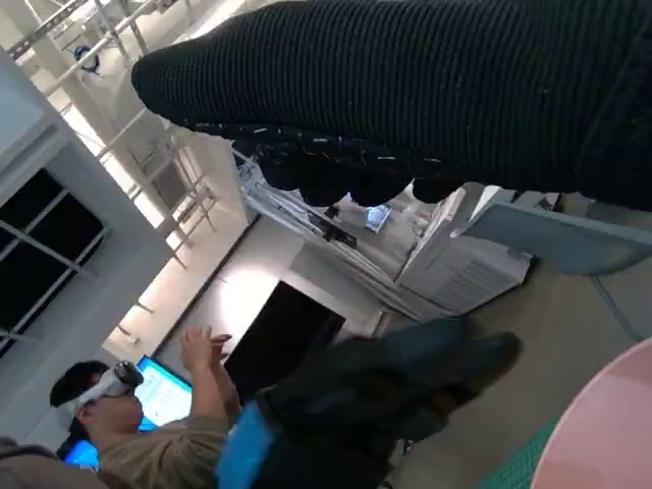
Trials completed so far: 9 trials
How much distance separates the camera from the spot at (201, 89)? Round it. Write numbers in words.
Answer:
Ten centimetres.
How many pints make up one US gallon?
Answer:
One US gallon is made up of 8 US pints.
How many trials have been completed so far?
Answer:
So far, 9 trials have been completed.
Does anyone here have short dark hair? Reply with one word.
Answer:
Yes
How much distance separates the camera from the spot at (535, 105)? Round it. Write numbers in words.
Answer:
Eight centimetres.
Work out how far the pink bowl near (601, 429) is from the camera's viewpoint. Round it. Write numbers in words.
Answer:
Twenty-two centimetres.
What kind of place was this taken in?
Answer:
It was taken indoors, in a room with screens, metal frames and equipment that looks like a lab or workshop.
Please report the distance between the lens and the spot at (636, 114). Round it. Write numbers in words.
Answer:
Seven centimetres.
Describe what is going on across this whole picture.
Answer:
The view is tilted, and it shows an indoor room with a person in a white headset holding their hands up near a lit screen. A black ribbed, glove-like shape stretches across the top, and a blurry dark gloved hand is near the bottom. Part of a smooth pink object shows at the lower right, and there are white frames and equipment in the background.
